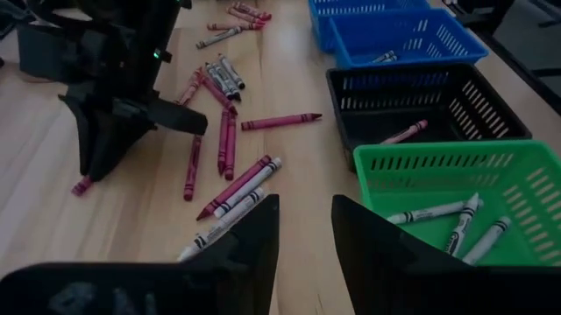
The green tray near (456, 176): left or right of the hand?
right
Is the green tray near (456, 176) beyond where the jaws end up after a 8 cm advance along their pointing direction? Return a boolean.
true
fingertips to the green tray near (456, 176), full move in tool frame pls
right 14.3 cm, down 4.3 cm, forward 13.3 cm
